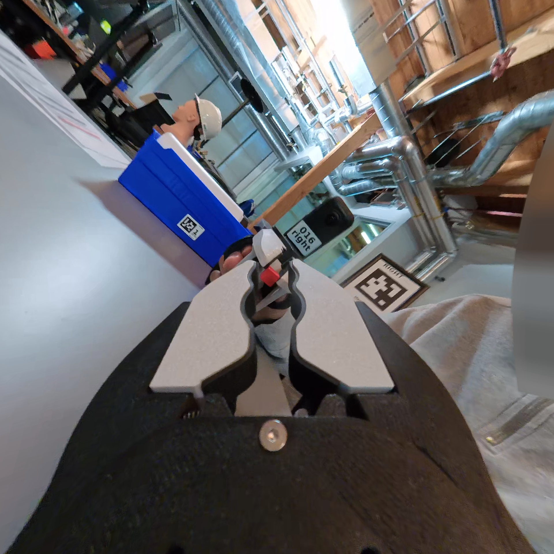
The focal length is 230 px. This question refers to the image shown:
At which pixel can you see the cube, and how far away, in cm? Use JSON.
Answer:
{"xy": [269, 275], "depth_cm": 16.3}

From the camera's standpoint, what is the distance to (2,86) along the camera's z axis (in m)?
0.29

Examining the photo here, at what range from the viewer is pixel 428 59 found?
8.276ft

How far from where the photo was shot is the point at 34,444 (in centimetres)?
8.9

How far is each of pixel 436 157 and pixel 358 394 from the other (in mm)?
3686

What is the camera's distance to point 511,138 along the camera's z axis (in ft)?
5.61

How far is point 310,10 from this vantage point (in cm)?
328.1

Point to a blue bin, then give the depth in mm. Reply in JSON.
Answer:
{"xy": [179, 194], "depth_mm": 405}

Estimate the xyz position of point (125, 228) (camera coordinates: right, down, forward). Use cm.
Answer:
(-18.6, -5.9, 28.4)

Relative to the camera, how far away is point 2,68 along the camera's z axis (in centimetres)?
32.8

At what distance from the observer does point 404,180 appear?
269.4cm

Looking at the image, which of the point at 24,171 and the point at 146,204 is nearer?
the point at 24,171

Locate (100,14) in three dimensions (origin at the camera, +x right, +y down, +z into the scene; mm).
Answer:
(-2449, -3632, 3220)

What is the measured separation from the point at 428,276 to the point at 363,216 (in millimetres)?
1602

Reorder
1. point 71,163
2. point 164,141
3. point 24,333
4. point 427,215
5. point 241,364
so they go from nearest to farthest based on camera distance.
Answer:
point 241,364, point 24,333, point 71,163, point 164,141, point 427,215

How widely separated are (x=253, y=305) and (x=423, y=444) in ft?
0.24

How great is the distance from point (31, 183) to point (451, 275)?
11.722ft

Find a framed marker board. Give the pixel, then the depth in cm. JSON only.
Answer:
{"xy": [386, 287], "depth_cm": 97.7}

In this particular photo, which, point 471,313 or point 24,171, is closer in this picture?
point 24,171

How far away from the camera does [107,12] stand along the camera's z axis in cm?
323.5
